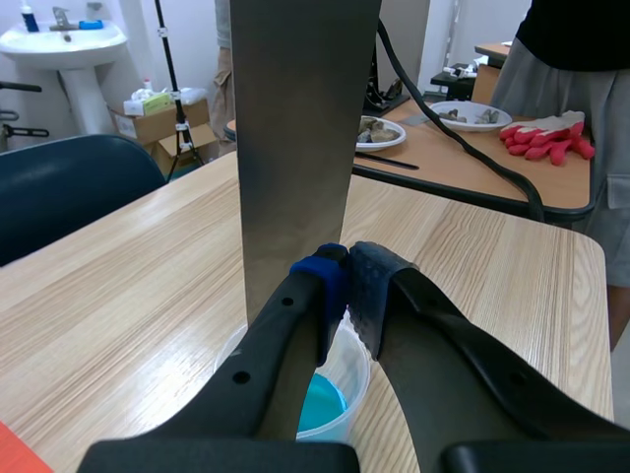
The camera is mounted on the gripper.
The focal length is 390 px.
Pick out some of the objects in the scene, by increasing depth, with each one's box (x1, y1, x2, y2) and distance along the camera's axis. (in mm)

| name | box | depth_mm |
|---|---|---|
| clear plastic cup | [214, 318, 370, 443] | 263 |
| dark blue chair | [0, 135, 165, 266] | 525 |
| white plate | [355, 118, 407, 152] | 680 |
| red and white glove | [499, 111, 595, 166] | 702 |
| white plate | [430, 101, 512, 132] | 882 |
| white pedestal sink | [0, 22, 127, 134] | 1878 |
| black tripod | [155, 0, 203, 182] | 1943 |
| cardboard box | [110, 99, 210, 145] | 2035 |
| cardboard box | [146, 123, 217, 175] | 2076 |

